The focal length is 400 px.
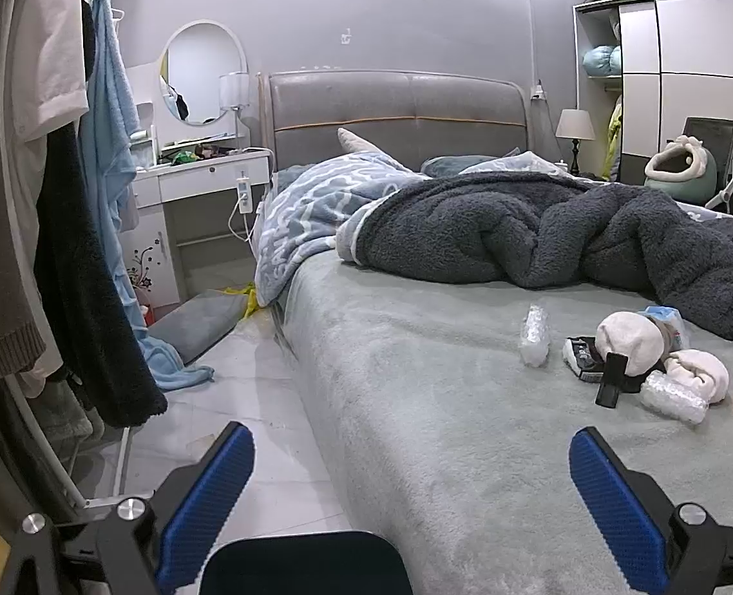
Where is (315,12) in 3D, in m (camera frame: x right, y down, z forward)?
(-0.309, -1.480, 1.662)

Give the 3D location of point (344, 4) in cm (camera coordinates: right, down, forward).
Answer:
(-16.5, -155.9, 169.0)

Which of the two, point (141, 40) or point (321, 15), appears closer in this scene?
point (141, 40)

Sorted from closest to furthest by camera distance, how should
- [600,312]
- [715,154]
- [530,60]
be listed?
[600,312] < [715,154] < [530,60]

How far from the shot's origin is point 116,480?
2.458 feet

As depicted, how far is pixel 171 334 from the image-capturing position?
4.378ft

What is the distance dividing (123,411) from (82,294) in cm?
20.0

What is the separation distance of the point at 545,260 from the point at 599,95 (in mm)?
2651

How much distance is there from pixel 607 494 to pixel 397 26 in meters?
2.320

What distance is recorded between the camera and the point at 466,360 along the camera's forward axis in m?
0.396

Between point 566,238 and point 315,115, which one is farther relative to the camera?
point 315,115

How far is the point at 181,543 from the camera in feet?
0.213

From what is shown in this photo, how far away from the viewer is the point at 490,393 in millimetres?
338

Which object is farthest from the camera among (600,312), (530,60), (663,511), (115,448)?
(530,60)

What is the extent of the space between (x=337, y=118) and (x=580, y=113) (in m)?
1.604

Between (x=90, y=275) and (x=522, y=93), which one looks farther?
(x=522, y=93)

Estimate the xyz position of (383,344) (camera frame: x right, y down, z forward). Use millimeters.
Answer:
(20, 55, 466)

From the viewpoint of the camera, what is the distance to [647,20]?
1.554 meters

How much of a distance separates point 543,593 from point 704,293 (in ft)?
1.513

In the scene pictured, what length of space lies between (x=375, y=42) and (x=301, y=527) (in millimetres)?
2143

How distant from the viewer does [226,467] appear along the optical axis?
92mm

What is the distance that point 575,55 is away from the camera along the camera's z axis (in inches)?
85.45

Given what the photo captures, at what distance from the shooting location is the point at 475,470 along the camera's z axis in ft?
0.864
